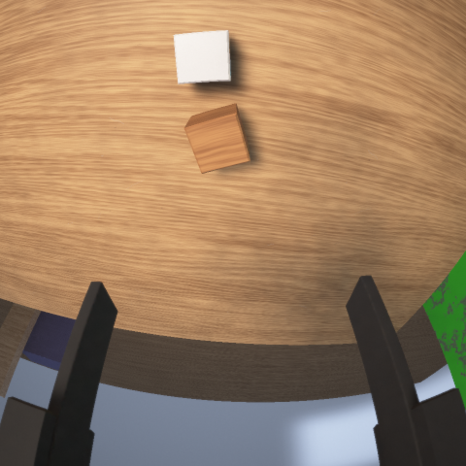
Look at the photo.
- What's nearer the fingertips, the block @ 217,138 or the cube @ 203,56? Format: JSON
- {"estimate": "block"}
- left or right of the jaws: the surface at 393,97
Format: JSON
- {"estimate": "right"}
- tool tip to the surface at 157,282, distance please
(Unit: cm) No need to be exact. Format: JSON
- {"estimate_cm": 26}
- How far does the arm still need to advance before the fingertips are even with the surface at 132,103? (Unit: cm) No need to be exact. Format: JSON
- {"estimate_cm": 16}
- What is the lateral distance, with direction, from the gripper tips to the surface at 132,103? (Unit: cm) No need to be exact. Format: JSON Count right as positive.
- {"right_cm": -8}
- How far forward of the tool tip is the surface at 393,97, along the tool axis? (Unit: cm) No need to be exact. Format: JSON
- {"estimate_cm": 15}
